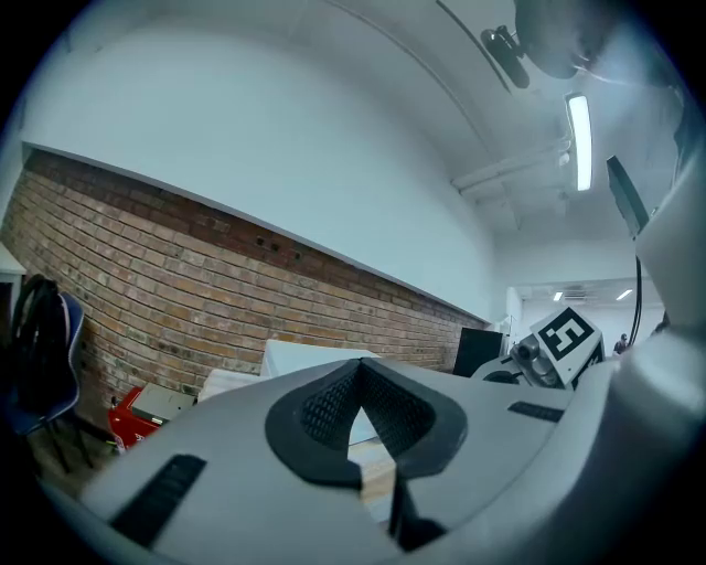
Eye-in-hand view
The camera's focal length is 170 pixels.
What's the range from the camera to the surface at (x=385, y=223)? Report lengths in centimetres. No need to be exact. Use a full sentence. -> The range from the camera to the surface at (x=385, y=223) is 100 centimeters.
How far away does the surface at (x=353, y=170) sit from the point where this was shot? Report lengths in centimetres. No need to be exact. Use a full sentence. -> The surface at (x=353, y=170) appears at a camera distance of 88 centimeters.
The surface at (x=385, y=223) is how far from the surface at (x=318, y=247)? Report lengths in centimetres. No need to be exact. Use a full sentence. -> Taking depth into account, the surface at (x=318, y=247) and the surface at (x=385, y=223) are 47 centimeters apart.
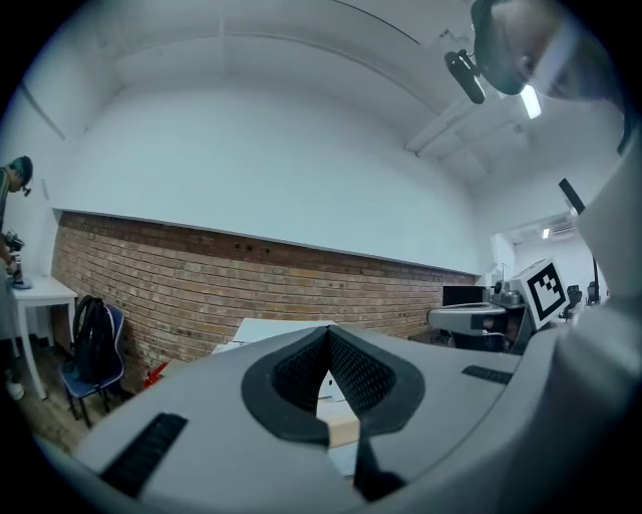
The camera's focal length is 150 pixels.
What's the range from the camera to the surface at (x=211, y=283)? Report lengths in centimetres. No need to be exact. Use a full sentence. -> The range from the camera to the surface at (x=211, y=283) is 79 centimeters.
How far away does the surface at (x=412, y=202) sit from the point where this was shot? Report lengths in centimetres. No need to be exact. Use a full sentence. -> The surface at (x=412, y=202) appears at a camera distance of 135 centimeters.
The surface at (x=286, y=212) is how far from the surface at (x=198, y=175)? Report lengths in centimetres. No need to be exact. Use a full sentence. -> Taking depth into account, the surface at (x=198, y=175) and the surface at (x=286, y=212) are 62 centimeters apart.
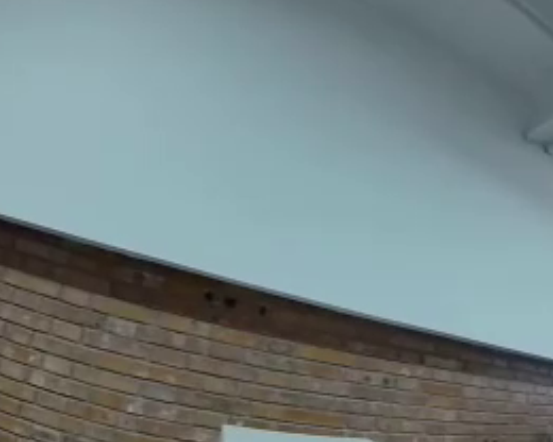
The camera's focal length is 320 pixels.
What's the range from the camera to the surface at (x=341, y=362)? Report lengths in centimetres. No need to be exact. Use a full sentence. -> The range from the camera to the surface at (x=341, y=362) is 112 centimeters.
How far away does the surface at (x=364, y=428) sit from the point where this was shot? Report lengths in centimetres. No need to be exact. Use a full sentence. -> The surface at (x=364, y=428) appears at a camera distance of 102 centimeters.
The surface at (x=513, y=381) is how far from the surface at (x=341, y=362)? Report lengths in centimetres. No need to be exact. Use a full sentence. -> Taking depth into account, the surface at (x=341, y=362) and the surface at (x=513, y=381) are 101 centimeters apart.
